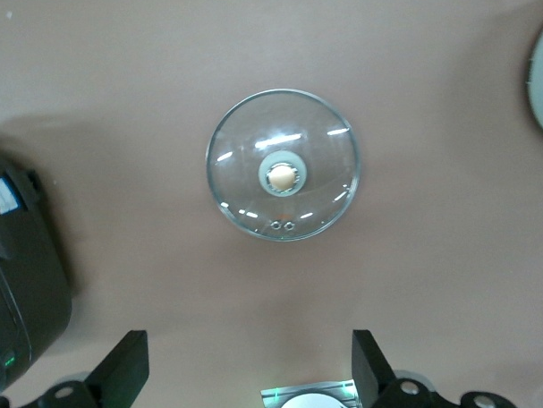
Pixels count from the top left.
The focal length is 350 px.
Question: Depth check: which is nearer the camera, the point at 360,258 or the point at 395,78? Reply in plain English.
Answer: The point at 395,78 is in front.

Question: Depth check: which is nearer the camera, the point at 465,318 or the point at 201,63? Reply in plain English.
Answer: The point at 201,63 is in front.

Question: Give me the range from the camera to the point at 97,127. Reply in plain English.
Answer: Roughly 54.5 cm from the viewpoint.

Question: How far away from the viewer does the point at 292,249 sit? Reply in plain English.
Answer: Depth: 58.7 cm.

Question: I'd like the distance from the camera to the point at 29,125. Reply in plain English.
Answer: About 54.9 cm.

